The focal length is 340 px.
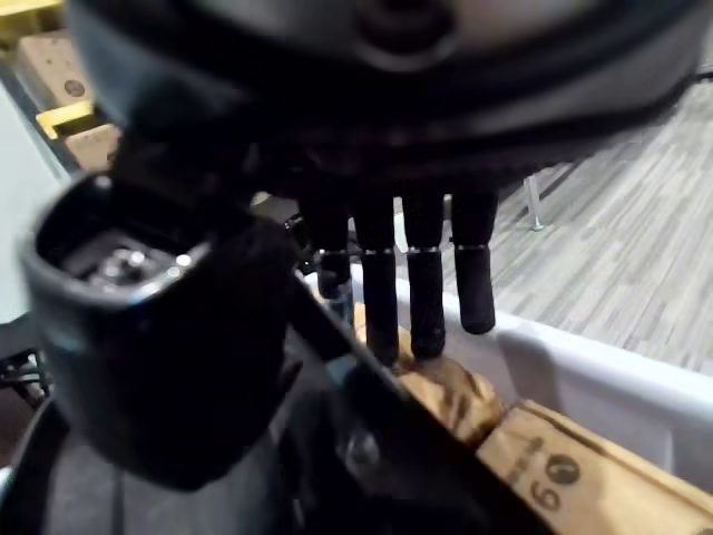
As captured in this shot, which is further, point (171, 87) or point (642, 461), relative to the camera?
point (642, 461)

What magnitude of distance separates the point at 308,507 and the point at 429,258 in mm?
82

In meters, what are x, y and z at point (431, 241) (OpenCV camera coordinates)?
(0.023, -0.011, 0.117)

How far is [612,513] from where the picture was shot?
8.7 cm

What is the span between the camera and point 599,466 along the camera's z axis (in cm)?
9.8

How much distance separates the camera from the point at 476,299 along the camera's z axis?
4.78 inches

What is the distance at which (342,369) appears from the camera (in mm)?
76

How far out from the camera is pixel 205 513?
7.7cm

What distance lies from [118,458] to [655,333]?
977 mm

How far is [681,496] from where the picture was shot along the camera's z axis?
0.279ft

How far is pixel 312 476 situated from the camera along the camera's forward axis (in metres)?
0.070

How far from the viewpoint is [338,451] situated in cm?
6.7

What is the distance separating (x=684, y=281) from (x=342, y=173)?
1094mm

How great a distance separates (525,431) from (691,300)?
38.09 inches

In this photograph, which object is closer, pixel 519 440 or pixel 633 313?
pixel 519 440

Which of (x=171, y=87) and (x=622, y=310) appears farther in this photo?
(x=622, y=310)

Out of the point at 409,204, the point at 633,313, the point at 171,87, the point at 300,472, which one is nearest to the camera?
the point at 171,87

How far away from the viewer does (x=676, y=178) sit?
1142mm

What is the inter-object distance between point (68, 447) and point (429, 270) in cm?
12.1

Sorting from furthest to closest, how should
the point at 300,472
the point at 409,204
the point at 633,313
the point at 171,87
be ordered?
the point at 633,313
the point at 409,204
the point at 300,472
the point at 171,87

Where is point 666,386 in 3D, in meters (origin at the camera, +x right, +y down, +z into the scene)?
(0.099, 0.037, 0.111)

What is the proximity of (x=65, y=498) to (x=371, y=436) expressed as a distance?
0.078 metres

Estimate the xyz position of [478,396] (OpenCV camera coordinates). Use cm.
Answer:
(4.1, 4.4, 12.2)
